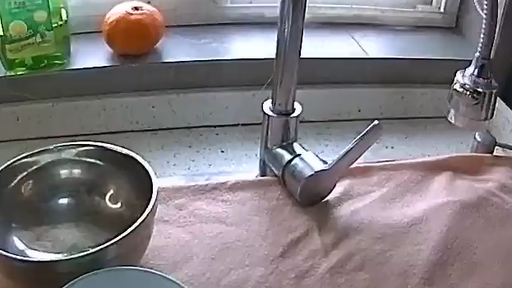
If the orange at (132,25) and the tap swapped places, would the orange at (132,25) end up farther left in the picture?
No
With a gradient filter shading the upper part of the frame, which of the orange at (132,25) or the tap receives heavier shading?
The orange
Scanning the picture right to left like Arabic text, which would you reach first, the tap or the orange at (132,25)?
The tap
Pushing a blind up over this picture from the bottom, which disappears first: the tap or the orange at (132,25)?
The tap
